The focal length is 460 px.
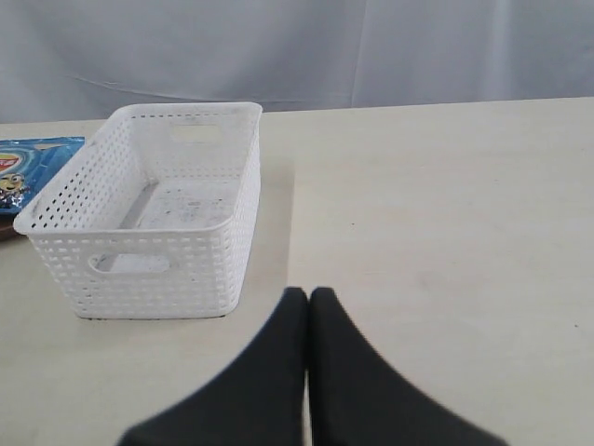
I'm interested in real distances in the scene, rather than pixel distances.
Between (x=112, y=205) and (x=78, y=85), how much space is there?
702 mm

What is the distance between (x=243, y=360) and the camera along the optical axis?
3.16 inches

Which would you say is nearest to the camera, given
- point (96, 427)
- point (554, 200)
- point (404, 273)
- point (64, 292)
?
point (96, 427)

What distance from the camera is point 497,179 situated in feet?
1.656

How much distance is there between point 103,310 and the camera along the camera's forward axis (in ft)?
1.166

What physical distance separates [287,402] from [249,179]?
335 millimetres

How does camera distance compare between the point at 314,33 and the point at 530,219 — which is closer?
the point at 530,219

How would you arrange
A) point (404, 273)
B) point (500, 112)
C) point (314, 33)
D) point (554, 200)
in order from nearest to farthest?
point (404, 273) < point (554, 200) < point (500, 112) < point (314, 33)

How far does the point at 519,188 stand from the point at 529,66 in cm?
63.5

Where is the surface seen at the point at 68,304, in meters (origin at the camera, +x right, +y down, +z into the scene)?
(-0.186, 0.066, 0.379)

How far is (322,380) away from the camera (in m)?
0.077

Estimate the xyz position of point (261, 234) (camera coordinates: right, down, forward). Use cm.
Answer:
(-3.5, 1.1, 44.2)

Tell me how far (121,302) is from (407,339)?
0.213 m

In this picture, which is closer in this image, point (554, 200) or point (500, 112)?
point (554, 200)

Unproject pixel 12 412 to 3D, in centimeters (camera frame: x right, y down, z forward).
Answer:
(-18.4, 12.2, 30.3)

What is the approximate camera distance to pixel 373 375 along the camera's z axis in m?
0.077

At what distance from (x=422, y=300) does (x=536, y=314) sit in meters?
0.083

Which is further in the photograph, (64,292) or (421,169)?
(421,169)

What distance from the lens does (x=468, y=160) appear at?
0.539 m

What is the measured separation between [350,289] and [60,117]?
935 millimetres

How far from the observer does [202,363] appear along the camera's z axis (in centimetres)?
32.7

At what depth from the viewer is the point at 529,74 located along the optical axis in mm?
994

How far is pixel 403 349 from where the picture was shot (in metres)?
0.330
